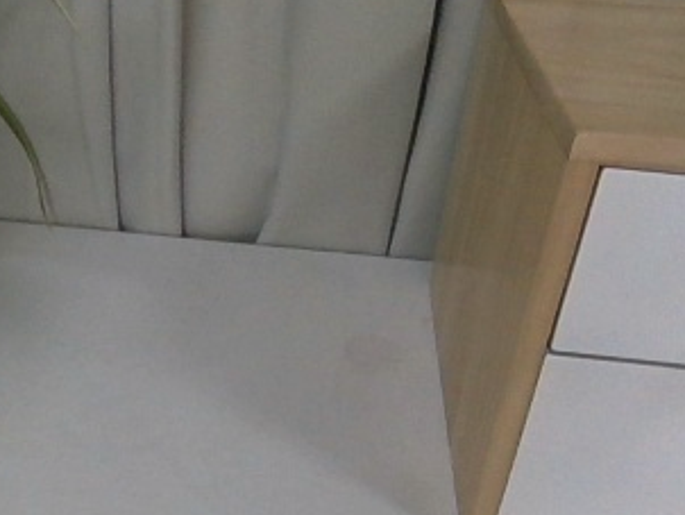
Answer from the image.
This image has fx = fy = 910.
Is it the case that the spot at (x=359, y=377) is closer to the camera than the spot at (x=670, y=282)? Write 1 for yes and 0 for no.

0

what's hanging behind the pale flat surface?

a light grey curtain

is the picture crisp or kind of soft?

a bit soft and grainy

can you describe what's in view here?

there's a pale, mostly empty flat surface with a wooden cabinet on the right that has white front panels. behind it hangs a light grey curtain with soft folds. a thin green leaf pokes in at the left edge.

